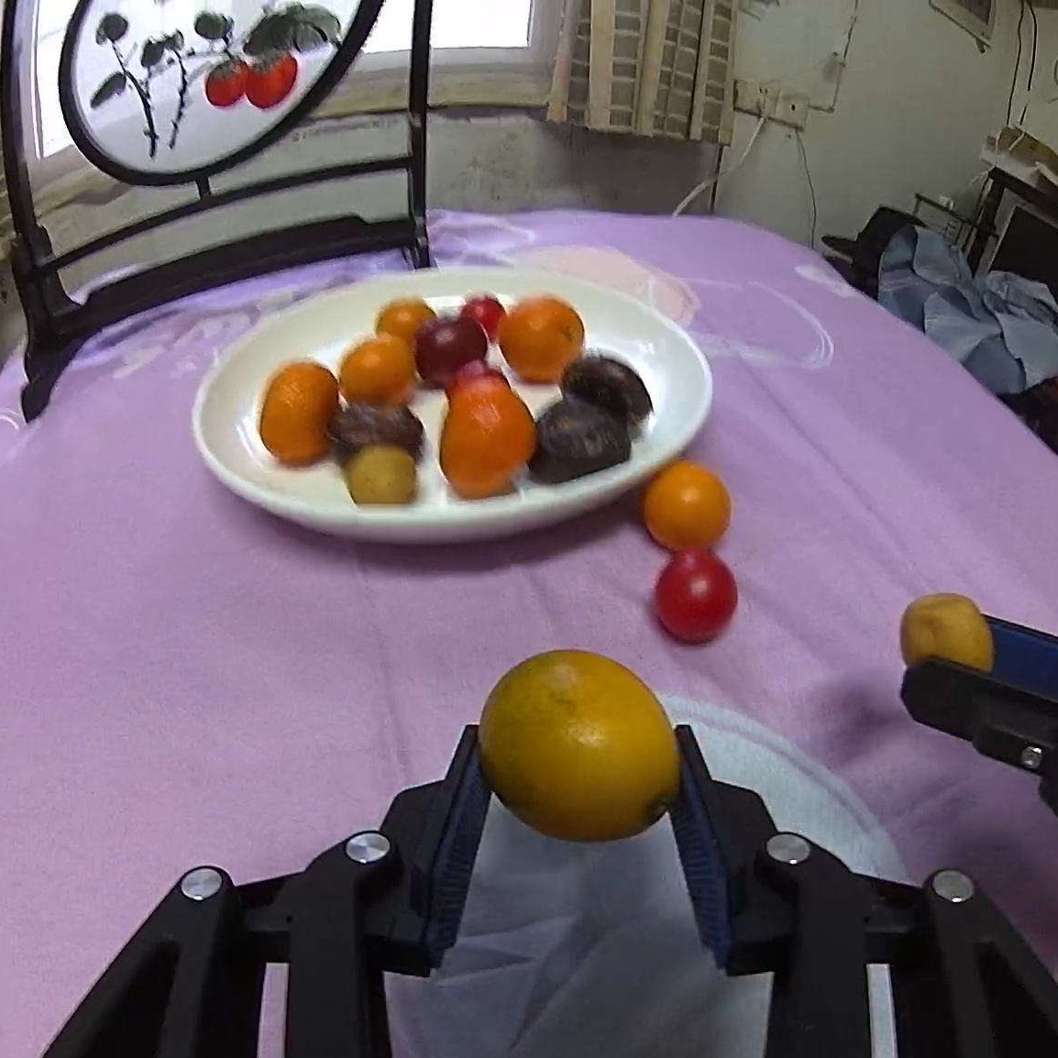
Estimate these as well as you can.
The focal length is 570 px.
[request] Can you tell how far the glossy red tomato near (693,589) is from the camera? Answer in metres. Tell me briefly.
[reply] Measured from the camera, the glossy red tomato near (693,589) is 0.183 meters away.
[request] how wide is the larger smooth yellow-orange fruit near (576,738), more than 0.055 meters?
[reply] No.
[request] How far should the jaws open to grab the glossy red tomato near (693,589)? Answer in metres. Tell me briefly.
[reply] Width-wise, the glossy red tomato near (693,589) comes in at 0.028 meters.
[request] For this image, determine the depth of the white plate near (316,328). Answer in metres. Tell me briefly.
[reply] Looking through the camera, the white plate near (316,328) is about 0.288 meters away.
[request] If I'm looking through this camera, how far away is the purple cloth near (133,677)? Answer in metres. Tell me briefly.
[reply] The camera is separated from the purple cloth near (133,677) by 0.161 meters.
